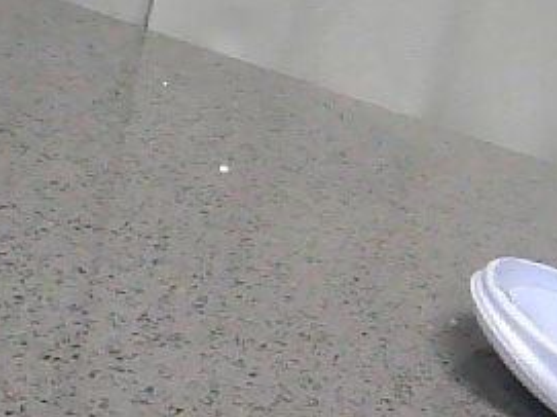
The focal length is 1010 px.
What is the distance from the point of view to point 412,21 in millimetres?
622

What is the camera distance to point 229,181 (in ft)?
1.47

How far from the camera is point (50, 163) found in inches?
16.20

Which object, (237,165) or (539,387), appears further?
(237,165)

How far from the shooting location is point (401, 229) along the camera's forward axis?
0.45 metres

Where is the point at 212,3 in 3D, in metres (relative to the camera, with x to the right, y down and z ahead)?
(-0.039, -0.125, 0.633)

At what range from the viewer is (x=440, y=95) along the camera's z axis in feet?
2.09

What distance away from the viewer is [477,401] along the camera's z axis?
1.073 feet

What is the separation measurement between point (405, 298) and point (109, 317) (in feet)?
0.40

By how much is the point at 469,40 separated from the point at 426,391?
1.150 ft

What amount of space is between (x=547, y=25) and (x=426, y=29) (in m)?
0.07

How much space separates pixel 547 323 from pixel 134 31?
14.43 inches

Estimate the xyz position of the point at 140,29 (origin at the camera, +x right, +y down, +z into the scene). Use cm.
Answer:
(-8.4, -11.0, 64.1)

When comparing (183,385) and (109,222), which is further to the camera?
(109,222)

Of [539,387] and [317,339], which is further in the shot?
[317,339]

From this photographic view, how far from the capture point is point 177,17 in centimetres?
64.0

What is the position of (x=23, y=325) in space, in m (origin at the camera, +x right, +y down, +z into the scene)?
(-0.073, 0.034, 0.298)

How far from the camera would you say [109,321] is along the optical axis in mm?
312

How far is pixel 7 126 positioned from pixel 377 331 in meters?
0.18

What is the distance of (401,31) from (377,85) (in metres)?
0.04

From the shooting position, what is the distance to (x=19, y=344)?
0.29 m

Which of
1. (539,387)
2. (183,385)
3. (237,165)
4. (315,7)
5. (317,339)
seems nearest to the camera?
(183,385)

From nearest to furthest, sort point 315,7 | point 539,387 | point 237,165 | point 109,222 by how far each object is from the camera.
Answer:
point 539,387, point 109,222, point 237,165, point 315,7
